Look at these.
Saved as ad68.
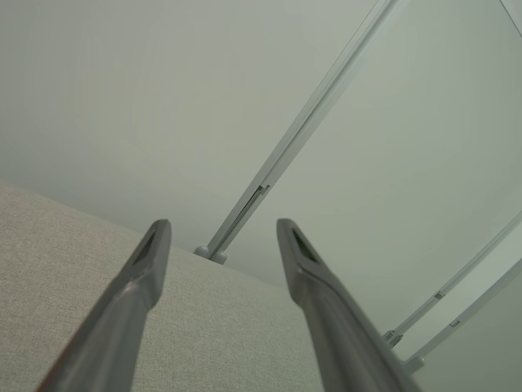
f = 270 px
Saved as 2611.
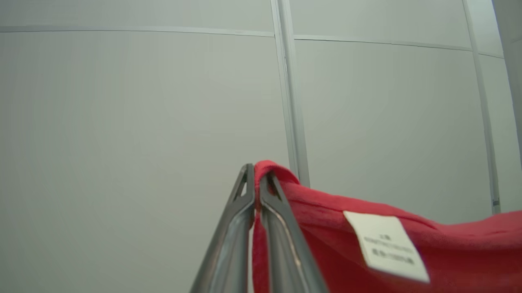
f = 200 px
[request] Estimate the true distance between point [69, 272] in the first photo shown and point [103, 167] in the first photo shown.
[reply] 16.5 in.
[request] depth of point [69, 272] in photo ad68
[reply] 10.6 in.
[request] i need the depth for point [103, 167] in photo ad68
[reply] 24.3 in.
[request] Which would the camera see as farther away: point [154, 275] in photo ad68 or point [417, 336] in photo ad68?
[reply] Point [417, 336] in photo ad68.
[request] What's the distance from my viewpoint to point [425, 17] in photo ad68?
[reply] 28.6 in.
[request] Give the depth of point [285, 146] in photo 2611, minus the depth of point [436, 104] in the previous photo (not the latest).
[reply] -5.4 in.
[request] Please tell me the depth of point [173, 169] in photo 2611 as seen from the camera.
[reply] 23.7 in.
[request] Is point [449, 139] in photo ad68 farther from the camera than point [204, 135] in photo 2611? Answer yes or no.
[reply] Yes.
